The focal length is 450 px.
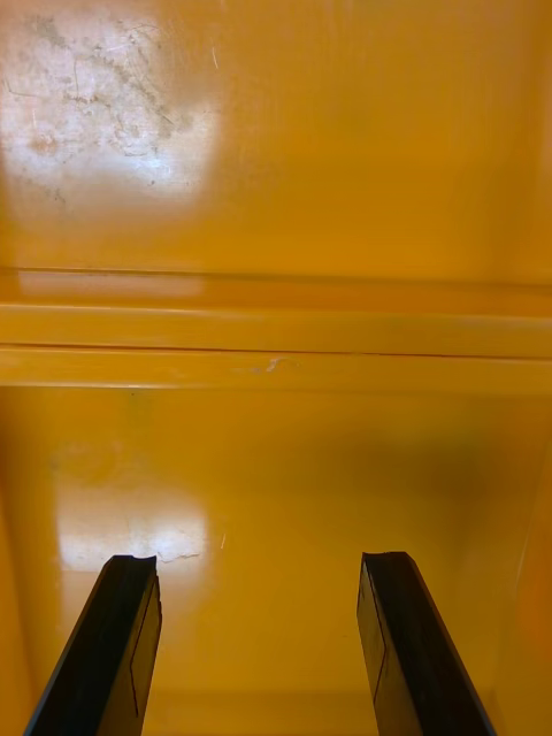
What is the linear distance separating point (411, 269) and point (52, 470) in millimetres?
215

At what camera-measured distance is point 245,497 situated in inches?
9.87

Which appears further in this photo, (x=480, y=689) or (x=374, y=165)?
(x=480, y=689)

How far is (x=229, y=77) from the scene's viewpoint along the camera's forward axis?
0.636 ft

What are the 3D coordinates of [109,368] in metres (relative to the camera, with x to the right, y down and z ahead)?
(-0.056, 0.004, 0.163)

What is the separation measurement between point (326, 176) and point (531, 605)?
27.4cm

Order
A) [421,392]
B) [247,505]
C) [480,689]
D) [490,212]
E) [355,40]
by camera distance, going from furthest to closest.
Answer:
[480,689]
[247,505]
[490,212]
[355,40]
[421,392]

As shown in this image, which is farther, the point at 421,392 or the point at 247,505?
the point at 247,505

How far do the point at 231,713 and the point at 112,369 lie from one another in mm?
268

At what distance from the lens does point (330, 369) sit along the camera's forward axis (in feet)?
0.54

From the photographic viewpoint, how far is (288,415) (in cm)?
23.8

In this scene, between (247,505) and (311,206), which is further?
(247,505)

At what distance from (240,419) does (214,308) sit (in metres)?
0.09

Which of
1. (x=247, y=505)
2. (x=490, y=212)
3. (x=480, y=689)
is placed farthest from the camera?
(x=480, y=689)

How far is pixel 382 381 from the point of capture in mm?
165

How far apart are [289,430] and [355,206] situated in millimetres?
117

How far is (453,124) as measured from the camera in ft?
0.66

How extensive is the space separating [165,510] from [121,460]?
0.124 ft

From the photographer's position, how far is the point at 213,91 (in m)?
0.20

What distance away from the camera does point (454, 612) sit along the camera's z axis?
10.85 inches

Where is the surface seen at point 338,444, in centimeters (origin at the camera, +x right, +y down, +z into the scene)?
(4.0, 4.7, 24.3)

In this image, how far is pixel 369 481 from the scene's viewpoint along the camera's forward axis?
0.25m

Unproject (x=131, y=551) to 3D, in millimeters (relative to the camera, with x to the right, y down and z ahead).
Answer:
(-77, 113, 261)
